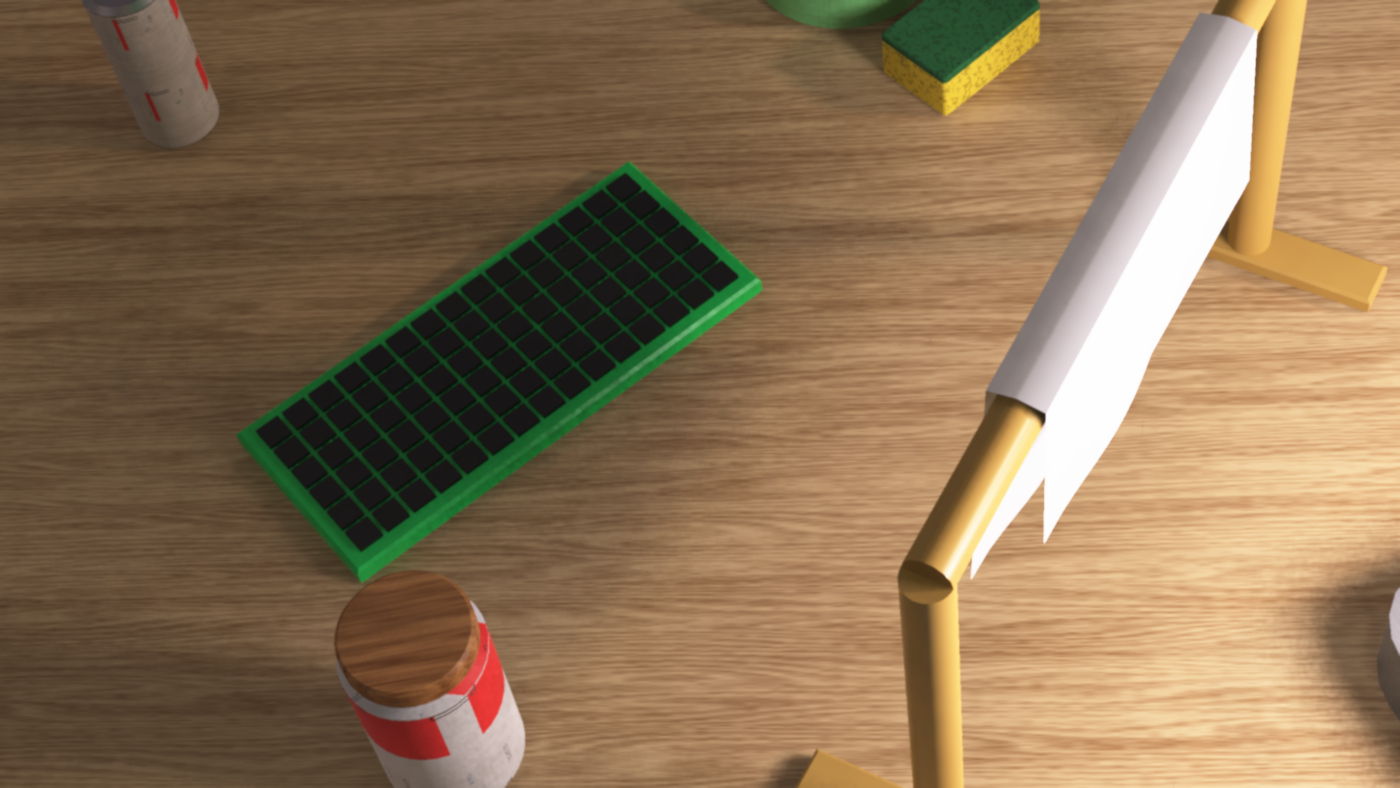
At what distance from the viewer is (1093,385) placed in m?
1.098

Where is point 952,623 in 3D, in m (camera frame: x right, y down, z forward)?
(0.109, 0.099, 1.031)

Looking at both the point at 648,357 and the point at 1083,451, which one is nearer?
the point at 1083,451

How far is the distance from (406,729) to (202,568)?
0.813 feet

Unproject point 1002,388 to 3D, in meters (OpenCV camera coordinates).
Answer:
(0.133, -0.002, 1.047)

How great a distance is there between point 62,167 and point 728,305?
0.467 m

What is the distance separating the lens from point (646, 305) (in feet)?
4.723

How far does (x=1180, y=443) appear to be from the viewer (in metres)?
1.363

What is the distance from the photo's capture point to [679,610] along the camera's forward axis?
52.63 inches

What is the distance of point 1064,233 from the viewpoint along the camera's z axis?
4.774 ft

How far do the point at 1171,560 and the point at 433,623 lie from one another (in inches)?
16.38

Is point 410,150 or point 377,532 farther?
point 410,150

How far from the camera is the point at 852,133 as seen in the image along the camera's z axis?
4.976 feet

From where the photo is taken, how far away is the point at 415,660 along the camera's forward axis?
46.45 inches

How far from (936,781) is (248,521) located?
0.467 meters

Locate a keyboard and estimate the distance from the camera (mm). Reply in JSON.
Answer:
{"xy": [496, 368], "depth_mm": 1423}

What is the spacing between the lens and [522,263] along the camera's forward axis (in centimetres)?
146.4
